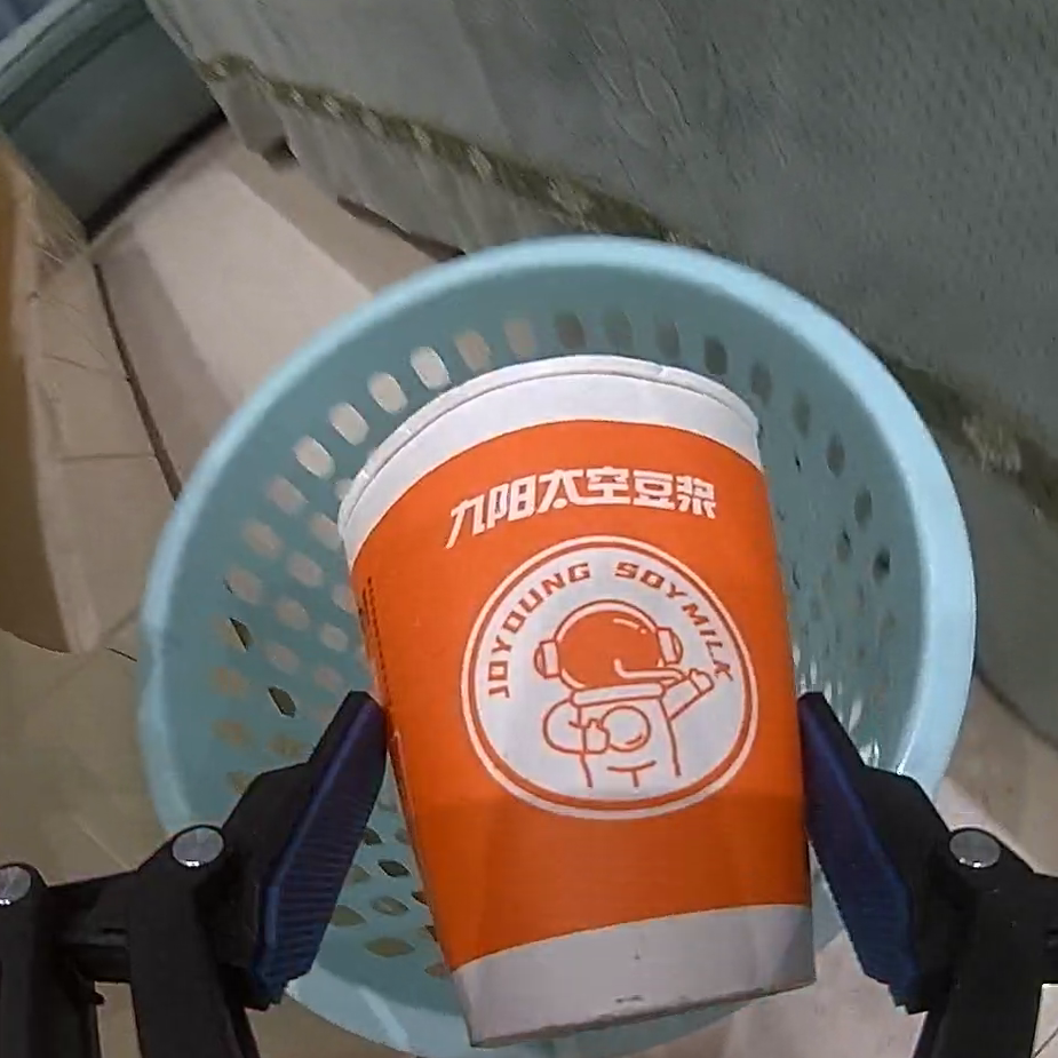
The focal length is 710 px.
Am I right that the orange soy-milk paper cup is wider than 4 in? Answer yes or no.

No.

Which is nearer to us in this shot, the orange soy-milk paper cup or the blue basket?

orange soy-milk paper cup

